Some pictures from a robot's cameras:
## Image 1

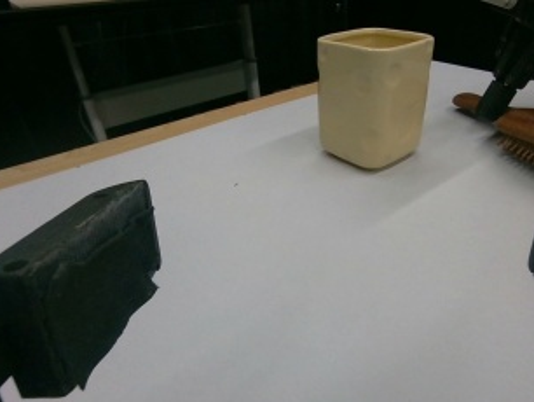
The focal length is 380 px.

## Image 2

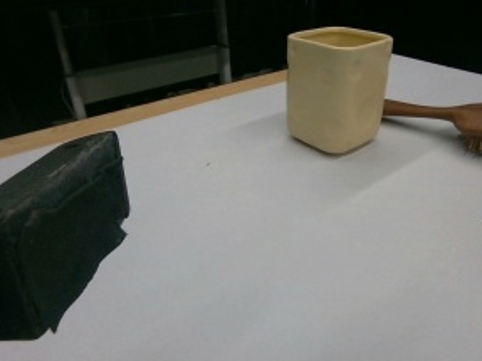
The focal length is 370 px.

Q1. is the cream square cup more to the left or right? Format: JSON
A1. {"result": "right"}

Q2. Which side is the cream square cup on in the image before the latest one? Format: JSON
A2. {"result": "right"}

